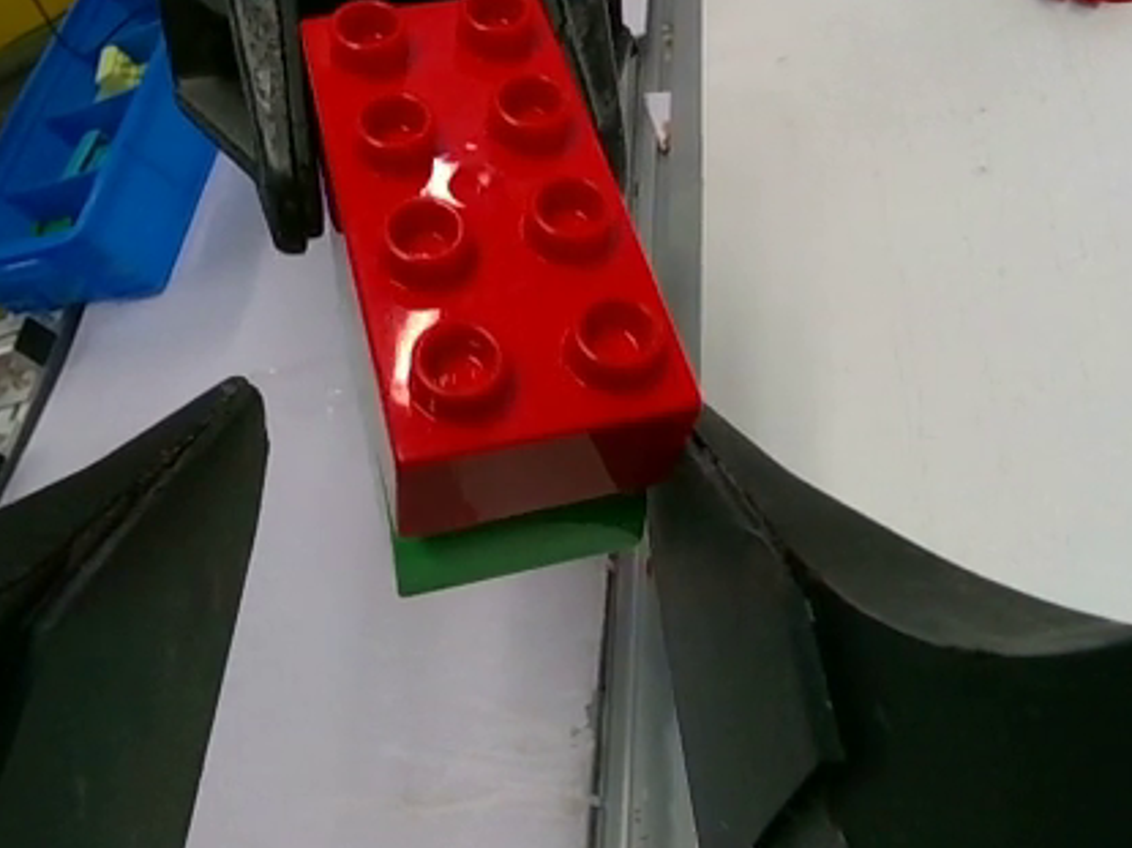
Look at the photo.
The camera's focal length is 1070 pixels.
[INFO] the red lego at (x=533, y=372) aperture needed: 3 cm
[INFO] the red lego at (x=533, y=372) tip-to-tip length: 6 cm
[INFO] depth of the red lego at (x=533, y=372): 11 cm
